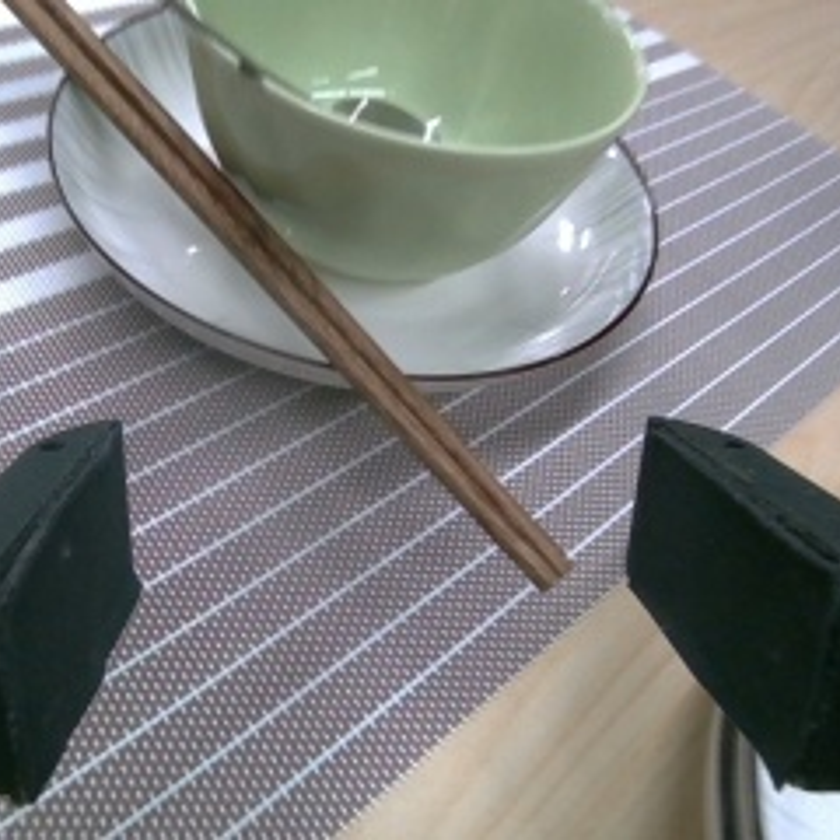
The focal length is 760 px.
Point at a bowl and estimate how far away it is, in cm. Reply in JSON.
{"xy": [414, 117], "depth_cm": 25.1}
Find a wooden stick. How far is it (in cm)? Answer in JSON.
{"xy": [404, 414], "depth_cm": 16.1}
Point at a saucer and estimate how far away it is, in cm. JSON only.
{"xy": [481, 323], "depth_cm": 22.3}
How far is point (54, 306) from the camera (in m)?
0.21
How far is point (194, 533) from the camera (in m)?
0.18
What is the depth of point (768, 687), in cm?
7.3
